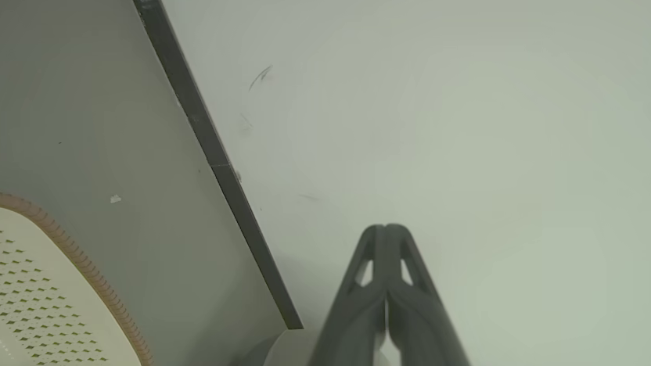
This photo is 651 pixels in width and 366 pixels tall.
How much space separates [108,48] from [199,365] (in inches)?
22.83

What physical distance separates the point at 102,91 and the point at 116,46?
0.086 m

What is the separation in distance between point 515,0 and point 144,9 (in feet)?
1.977

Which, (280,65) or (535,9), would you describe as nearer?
(535,9)

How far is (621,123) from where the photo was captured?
0.477 metres

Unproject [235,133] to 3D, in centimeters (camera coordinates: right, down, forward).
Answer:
(-17.4, -9.8, 79.2)

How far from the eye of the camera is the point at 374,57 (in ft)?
2.035

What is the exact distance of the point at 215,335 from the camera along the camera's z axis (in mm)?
821

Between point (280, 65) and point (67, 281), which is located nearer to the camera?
point (67, 281)

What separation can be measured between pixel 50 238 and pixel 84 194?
0.737ft

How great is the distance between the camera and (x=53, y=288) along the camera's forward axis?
0.417 metres

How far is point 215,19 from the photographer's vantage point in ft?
2.200

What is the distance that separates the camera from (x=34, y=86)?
0.533 meters

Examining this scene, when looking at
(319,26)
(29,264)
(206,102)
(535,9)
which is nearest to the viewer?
(29,264)

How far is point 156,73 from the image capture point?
0.738 metres

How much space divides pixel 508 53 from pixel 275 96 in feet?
1.350

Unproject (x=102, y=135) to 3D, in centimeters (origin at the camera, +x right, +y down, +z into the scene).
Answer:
(-32.8, -7.1, 62.3)

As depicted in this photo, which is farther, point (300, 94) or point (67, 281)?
point (300, 94)

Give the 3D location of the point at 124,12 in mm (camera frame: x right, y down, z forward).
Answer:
(-327, -282, 678)

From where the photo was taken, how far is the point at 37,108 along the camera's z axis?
21.06 inches

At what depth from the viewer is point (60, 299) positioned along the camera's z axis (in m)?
0.424

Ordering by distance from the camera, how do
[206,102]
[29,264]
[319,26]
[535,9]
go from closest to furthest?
[29,264] < [535,9] < [319,26] < [206,102]

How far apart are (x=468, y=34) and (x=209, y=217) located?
0.616m
